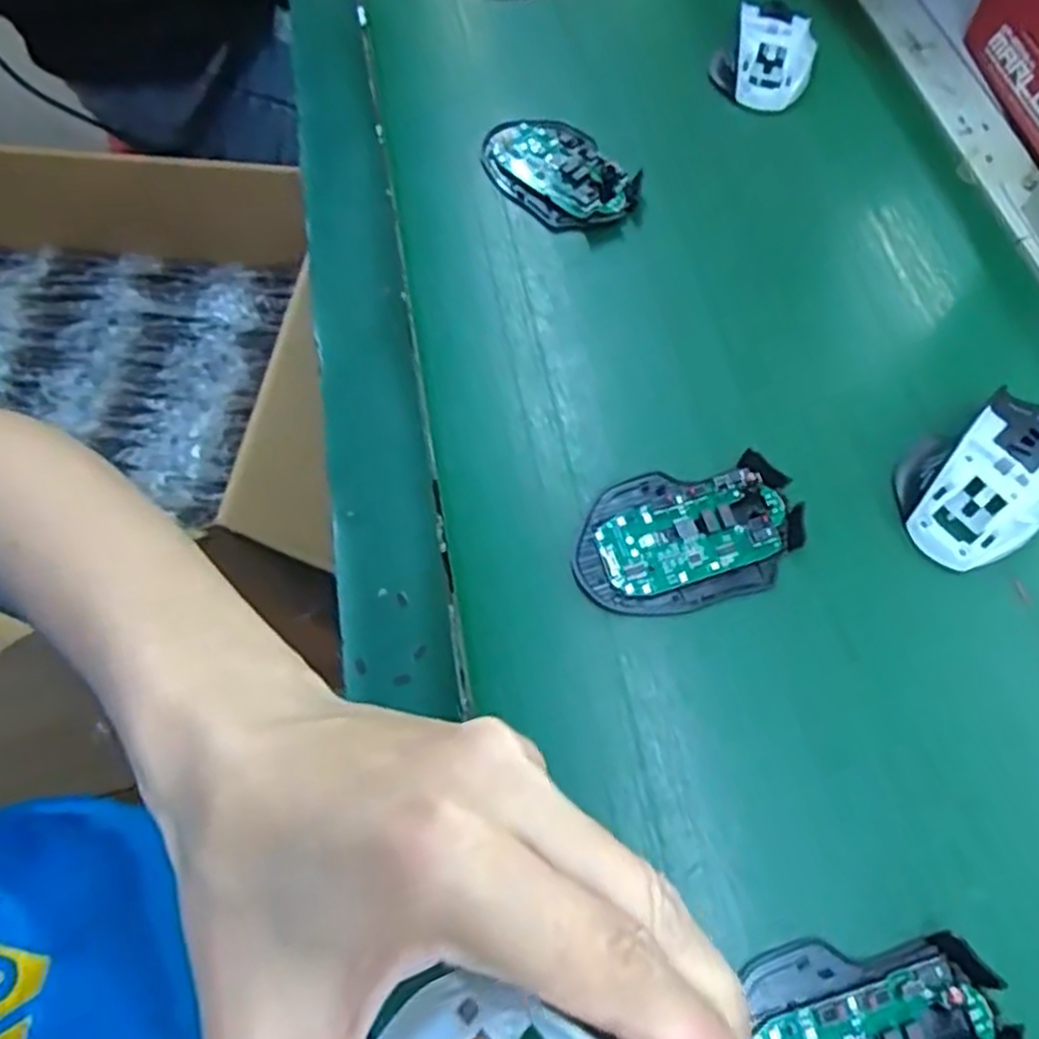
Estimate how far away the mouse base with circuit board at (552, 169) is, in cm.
50.2
